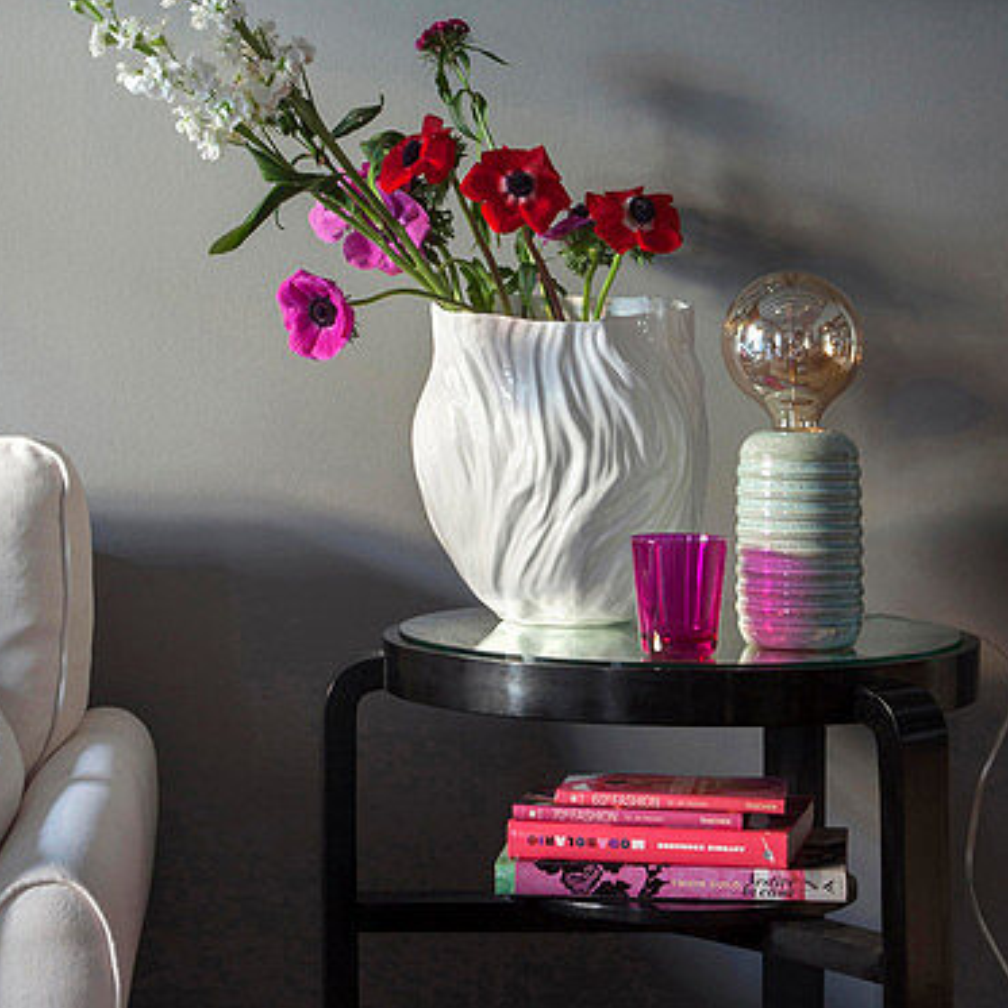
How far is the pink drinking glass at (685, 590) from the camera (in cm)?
214.6
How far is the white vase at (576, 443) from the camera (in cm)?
226.4
